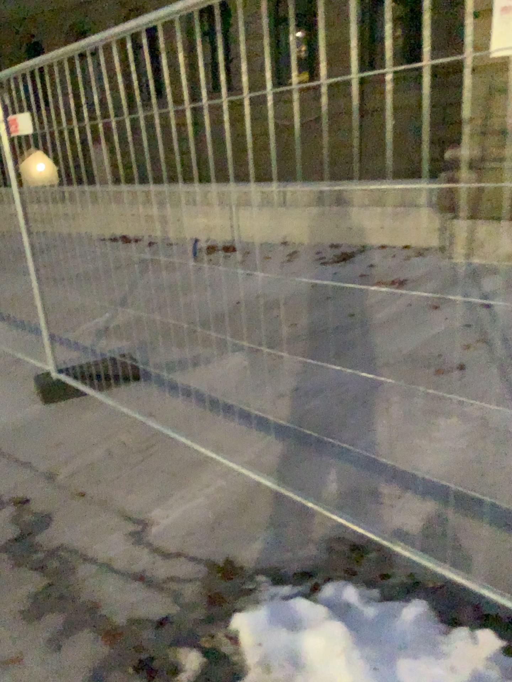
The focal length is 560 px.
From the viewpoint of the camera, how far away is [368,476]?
2586 millimetres

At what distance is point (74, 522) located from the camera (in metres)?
2.42

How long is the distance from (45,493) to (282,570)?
1.27 meters

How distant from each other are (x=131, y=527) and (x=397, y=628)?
46.7 inches

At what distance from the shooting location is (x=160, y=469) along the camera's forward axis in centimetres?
279

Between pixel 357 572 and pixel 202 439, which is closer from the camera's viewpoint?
pixel 357 572

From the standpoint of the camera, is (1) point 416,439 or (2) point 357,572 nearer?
(2) point 357,572

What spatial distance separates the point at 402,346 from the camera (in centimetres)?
414

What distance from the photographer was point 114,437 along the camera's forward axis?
3145 mm

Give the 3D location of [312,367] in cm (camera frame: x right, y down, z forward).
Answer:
(40, 24, 389)

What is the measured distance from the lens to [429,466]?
264 cm

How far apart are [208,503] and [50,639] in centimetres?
83

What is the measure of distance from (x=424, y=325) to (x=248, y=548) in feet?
9.58

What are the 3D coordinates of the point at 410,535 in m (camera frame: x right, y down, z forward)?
(0.59, 0.76, 2.11)

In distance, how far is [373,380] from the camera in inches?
142

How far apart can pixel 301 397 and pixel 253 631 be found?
184 cm

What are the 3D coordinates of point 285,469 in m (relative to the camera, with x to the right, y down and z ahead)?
(0.14, 0.64, 2.67)

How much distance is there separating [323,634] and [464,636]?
0.39 m

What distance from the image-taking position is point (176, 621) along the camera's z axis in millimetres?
1858

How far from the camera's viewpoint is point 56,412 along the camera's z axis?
3.52 metres
